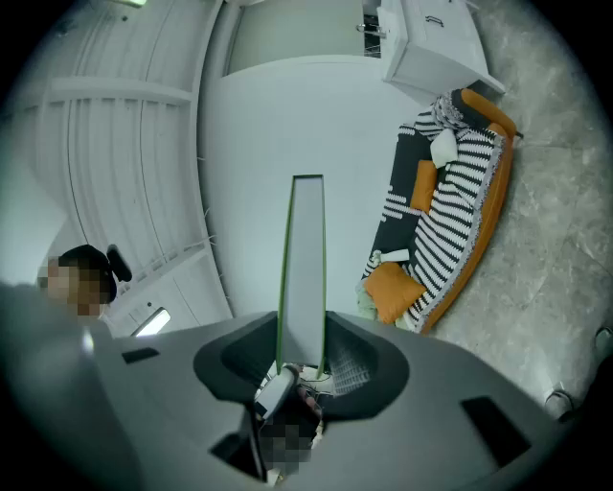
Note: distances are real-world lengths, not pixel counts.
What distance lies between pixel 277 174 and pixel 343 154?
24.04 inches

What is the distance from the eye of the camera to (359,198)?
45.96 inches

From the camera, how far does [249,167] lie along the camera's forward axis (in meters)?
1.29

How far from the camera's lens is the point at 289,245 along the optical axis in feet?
0.39

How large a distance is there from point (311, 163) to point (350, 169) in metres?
0.33

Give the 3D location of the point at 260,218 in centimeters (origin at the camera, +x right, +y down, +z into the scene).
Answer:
(-51.5, -24.8, 150.0)

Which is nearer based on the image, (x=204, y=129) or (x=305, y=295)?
(x=305, y=295)

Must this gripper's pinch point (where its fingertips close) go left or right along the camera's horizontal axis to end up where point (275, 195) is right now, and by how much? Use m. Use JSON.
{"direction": "left", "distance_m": 0.310}

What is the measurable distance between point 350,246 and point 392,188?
646 millimetres

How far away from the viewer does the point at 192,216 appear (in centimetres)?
153.0

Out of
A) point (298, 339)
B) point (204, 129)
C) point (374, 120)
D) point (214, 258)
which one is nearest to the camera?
point (298, 339)

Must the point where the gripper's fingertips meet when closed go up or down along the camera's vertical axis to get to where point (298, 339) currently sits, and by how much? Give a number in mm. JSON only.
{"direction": "down", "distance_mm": 20}

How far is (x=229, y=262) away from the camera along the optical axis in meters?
1.93

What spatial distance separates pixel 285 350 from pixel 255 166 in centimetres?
151.6

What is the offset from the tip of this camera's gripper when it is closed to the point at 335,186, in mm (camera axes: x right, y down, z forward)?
(242, -519, 1071)

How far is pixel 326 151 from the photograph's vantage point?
1077 millimetres

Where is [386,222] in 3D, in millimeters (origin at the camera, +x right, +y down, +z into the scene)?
(656, -154, 1122)

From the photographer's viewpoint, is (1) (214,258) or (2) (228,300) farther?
(2) (228,300)

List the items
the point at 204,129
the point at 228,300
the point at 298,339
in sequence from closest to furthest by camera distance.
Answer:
the point at 298,339 < the point at 204,129 < the point at 228,300

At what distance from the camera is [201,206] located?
1564 mm

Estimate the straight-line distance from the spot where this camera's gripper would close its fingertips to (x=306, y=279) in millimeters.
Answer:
24

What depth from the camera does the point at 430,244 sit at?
0.79m

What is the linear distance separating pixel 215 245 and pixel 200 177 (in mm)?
950

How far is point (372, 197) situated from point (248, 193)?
1201 mm

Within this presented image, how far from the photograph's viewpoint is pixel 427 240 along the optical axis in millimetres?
829

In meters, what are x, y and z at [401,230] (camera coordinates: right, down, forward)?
(0.774, -0.088, 1.074)

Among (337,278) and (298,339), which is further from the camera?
(337,278)
